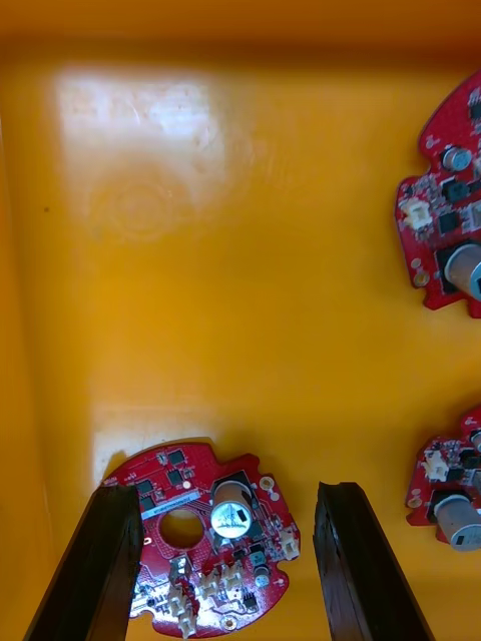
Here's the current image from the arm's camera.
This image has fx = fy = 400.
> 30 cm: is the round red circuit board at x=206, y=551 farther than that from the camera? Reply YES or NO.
NO
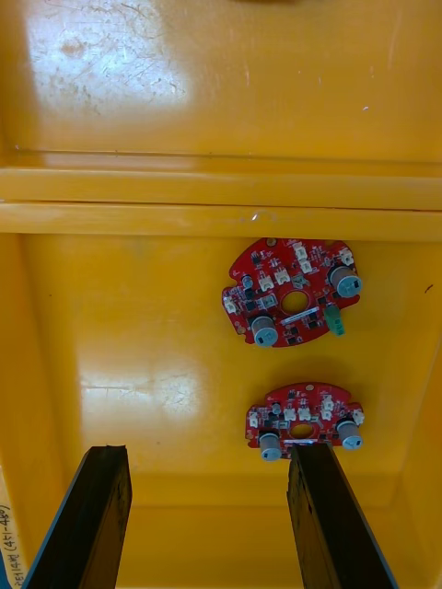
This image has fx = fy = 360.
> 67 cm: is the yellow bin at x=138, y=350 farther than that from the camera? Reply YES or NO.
NO
